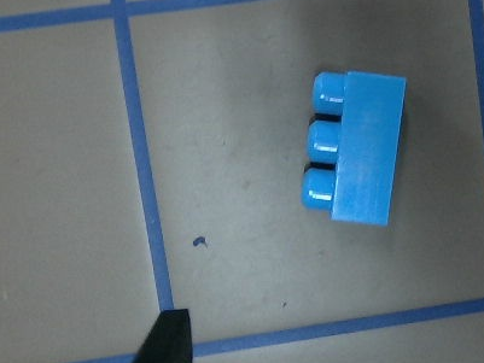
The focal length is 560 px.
Compute the up-down displacement of the blue block at (357, 145) from the gripper's pointing axis in the end effector's frame. In cm, please.
up by 1.8 cm
How much does the wrist need to advance for the fingertips to be even with the blue block at (357, 145)?
1. 95.4 cm 2. 19.9 cm 3. 33.6 cm 4. 56.6 cm
2
